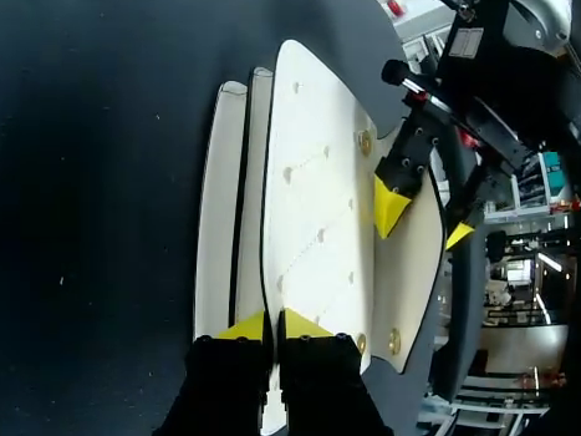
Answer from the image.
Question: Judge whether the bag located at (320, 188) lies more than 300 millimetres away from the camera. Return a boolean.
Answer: false

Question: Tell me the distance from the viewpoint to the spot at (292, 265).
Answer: The depth is 114 millimetres.

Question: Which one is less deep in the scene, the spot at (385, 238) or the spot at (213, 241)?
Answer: Going with the spot at (213, 241).

